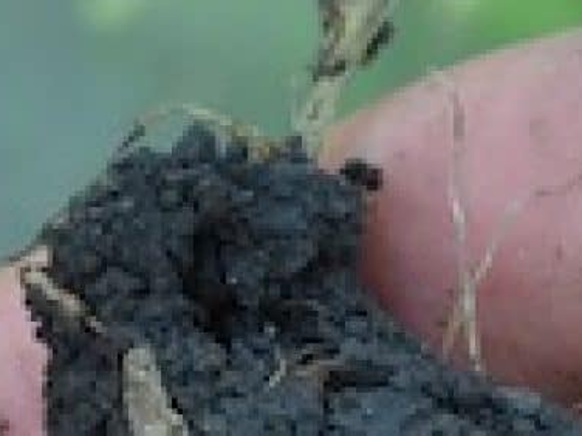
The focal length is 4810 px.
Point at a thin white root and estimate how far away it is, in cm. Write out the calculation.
Pixel: (463, 243)
Endpoints: (454, 79), (474, 370)
Span in pixels = sqrt((474 - 454)**2 + (370 - 79)**2) = 292 px
Physical span ~ 1.7 cm
Distance from the camera = focal length * physical span / span in pixels = 4810 * 1.7 / 292 = 28.0 cm
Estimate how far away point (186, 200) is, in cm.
27.2
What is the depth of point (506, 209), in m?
0.281
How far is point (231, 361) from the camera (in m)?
0.272
